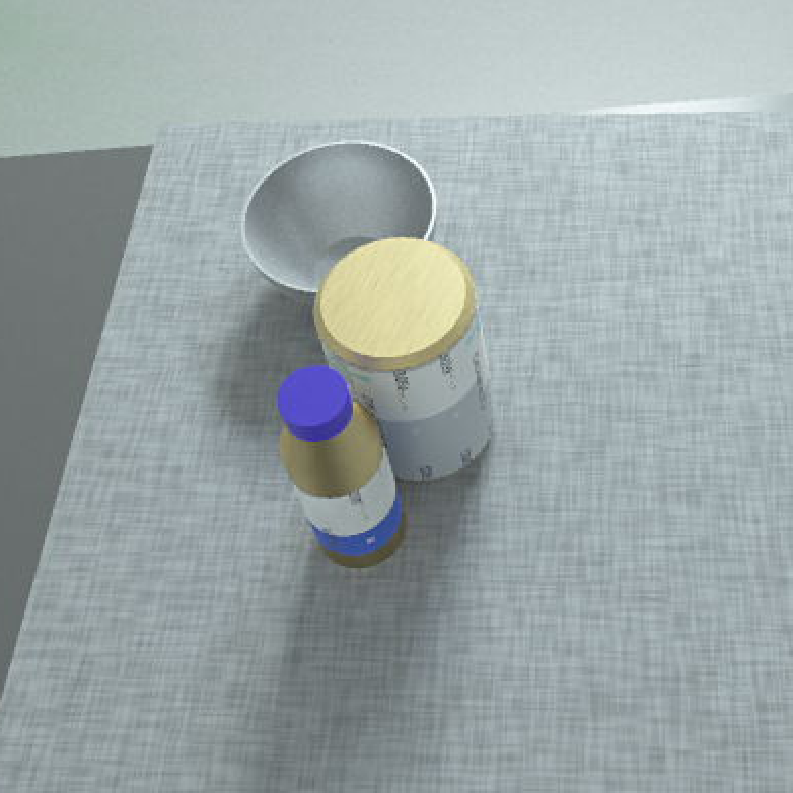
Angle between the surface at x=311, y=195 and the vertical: 31°
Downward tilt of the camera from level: 57°
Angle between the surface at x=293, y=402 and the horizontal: 0°
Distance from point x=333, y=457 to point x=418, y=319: 2.8 inches
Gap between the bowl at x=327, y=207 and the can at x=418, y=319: 0.8 inches
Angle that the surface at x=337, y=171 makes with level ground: 68°
